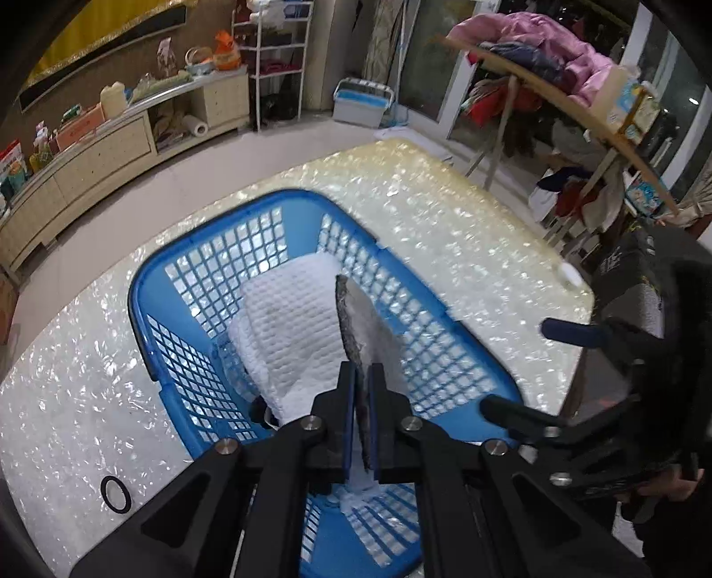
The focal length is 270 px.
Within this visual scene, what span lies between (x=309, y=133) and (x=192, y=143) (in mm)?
654

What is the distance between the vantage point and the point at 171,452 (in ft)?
0.621

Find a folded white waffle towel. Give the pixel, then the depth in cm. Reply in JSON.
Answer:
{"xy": [289, 333], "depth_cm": 17.5}

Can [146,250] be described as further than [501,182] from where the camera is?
No

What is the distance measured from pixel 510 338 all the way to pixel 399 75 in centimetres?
182.5

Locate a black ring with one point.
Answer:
(116, 493)

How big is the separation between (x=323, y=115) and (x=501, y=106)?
128.8 centimetres

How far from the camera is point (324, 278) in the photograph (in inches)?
7.46

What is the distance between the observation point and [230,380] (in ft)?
0.781

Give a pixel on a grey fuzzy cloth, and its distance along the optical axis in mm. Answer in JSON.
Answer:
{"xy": [356, 320], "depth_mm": 131}

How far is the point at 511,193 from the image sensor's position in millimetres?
1404

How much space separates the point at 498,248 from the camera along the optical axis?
41.3 cm

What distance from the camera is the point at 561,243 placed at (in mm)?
700

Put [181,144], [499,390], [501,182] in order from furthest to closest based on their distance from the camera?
[501,182] → [181,144] → [499,390]

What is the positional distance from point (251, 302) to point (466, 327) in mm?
147

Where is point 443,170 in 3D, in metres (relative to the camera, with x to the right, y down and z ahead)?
(0.177, -0.269, 0.513)

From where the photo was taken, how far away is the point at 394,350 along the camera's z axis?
0.449 feet

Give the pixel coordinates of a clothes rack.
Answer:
(556, 98)

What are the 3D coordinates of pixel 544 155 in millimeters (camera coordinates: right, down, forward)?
(536, -412, 574)

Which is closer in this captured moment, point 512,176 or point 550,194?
point 550,194

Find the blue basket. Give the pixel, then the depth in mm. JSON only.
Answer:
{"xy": [138, 311], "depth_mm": 133}

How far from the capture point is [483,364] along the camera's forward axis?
15.9 cm
